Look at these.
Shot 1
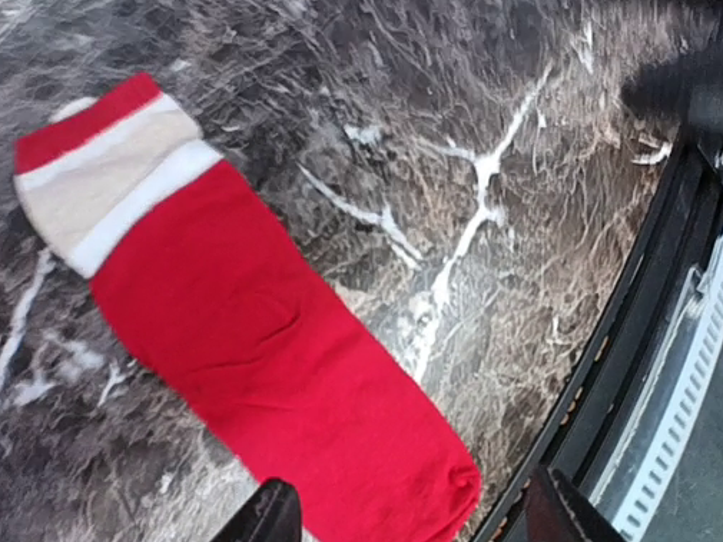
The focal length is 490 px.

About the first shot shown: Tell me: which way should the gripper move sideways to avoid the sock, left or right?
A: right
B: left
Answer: A: right
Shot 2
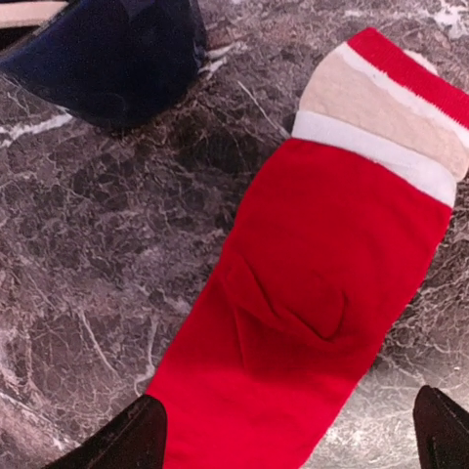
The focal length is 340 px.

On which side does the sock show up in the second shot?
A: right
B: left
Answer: A: right
